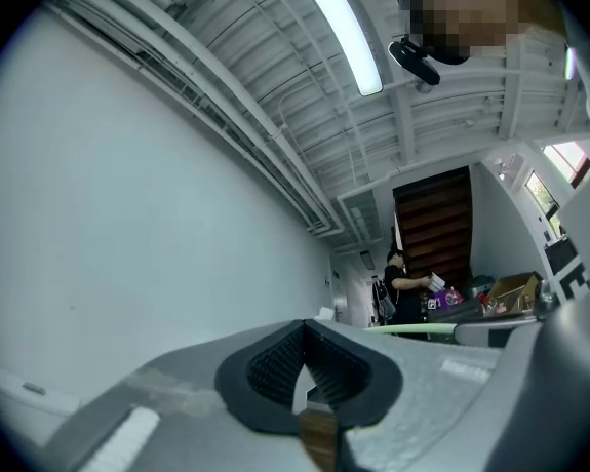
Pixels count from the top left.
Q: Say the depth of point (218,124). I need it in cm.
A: Roughly 110cm.
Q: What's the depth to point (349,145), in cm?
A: It's 154cm away.
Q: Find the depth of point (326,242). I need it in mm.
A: About 3040mm.
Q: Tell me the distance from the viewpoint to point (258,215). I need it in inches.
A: It's 59in away.
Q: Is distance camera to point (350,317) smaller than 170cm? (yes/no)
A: No
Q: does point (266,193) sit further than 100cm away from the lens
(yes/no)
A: Yes
